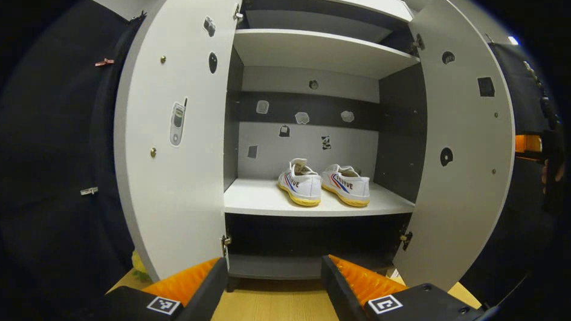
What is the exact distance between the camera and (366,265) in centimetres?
40.9

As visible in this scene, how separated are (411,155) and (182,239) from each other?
0.54 meters

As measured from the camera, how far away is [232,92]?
47.1 centimetres

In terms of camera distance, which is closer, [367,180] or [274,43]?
[367,180]

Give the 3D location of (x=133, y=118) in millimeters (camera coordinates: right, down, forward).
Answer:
(-116, -39, 113)

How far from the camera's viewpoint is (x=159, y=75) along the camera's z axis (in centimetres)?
13.5

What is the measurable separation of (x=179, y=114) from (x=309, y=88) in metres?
0.52

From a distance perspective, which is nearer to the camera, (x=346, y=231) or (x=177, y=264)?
(x=177, y=264)

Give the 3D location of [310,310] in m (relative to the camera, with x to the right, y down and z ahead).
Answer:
(0.075, 0.443, 0.357)

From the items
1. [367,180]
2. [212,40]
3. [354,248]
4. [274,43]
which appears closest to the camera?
[212,40]

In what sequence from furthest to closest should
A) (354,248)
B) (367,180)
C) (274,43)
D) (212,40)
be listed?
(354,248) > (274,43) > (367,180) > (212,40)

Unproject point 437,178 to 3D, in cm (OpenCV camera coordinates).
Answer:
(32.6, 3.7, 31.5)

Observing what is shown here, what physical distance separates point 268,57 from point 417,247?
725 mm

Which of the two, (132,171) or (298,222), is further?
(298,222)

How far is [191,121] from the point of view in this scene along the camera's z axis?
222 millimetres

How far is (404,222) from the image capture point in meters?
0.41

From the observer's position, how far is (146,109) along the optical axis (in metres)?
0.13

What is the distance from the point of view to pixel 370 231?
0.58m

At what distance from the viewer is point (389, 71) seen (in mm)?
497

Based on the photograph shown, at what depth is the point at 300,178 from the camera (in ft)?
1.34

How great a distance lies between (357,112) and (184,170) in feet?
1.94

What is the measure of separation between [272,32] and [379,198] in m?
0.55

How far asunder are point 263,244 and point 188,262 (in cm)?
33.8
